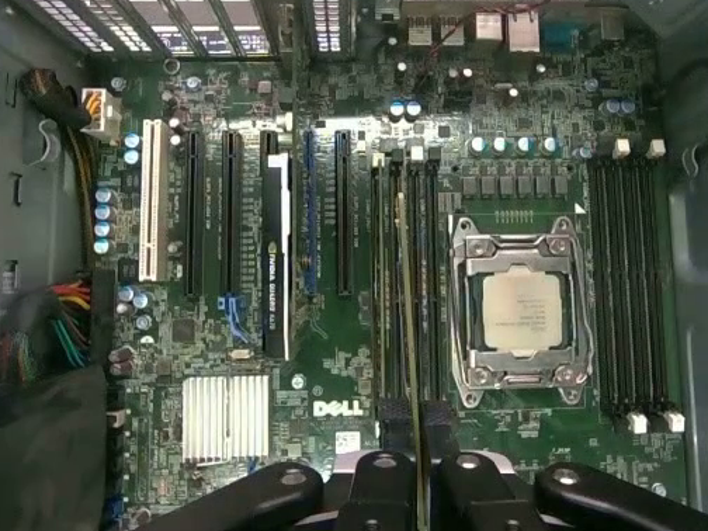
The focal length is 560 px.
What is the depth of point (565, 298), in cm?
30.8
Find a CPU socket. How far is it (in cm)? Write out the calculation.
Location: (517, 302)
Edge pixels: (517, 235), (522, 388)
Apparent span = √((522 − 517)² + (388 − 235)²) = 153 px
Real span ≈ 8.3 cm
Depth = focal length × real span / apparent span = 560 × 8.3 / 153 = 30.4 cm
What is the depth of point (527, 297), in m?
0.303
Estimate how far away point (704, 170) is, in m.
0.294
